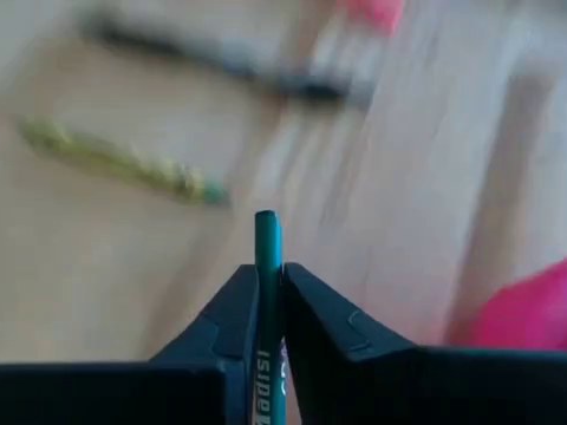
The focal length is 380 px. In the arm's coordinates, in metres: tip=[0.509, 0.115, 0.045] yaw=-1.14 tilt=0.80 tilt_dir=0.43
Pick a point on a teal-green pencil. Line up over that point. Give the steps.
Teal-green pencil: at (267, 278)
Spot straight below the gripper: (266, 281)
Gap right in the picture: about -0.001 m
Gap up in the picture: about -0.003 m
Picture right, in the arm's axes = (cos(yaw), sin(yaw)) = (cos(-1.14), sin(-1.14)) = (0.418, -0.909)
Picture up, in the arm's axes = (-sin(yaw), cos(yaw)) = (0.909, 0.418)
Move = gap right * picture right + gap up * picture up = -0.001 * (0.418, -0.909) + (-0.003) * (0.909, 0.418) = (-0.003, 0.000) m
Goal = tip + move = (0.509, 0.115) + (-0.003, 0.000) = (0.506, 0.115) m
Distance to move = sqrt((-0.003)^2 + 0.000^2) = 0.003 m
Already lined up (within 0.02 m)? 0.003 < 0.02, so yes
